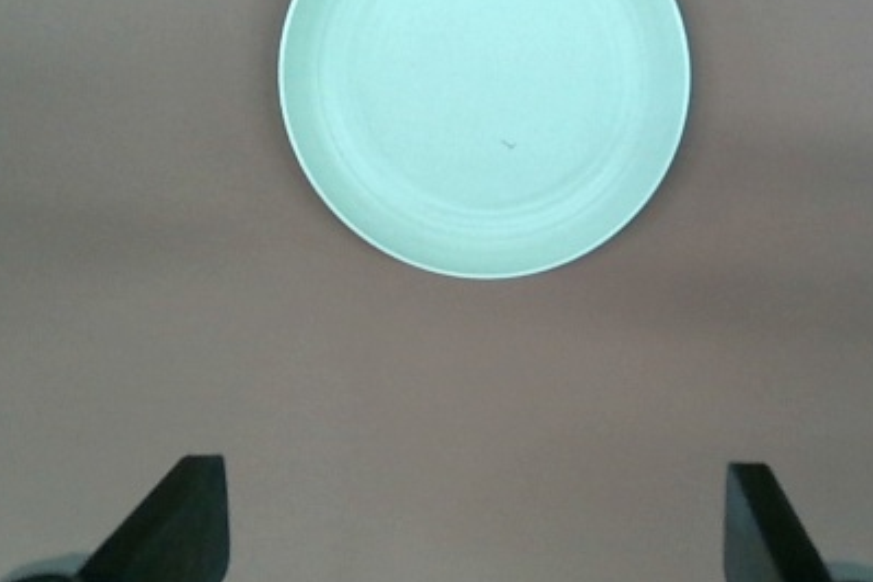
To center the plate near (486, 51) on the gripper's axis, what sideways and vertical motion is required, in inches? It's 0.6 in left and 3.5 in up in the gripper's frame.
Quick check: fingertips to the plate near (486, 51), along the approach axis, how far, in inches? Estimated 13.0 in.
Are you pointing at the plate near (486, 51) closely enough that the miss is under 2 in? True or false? false
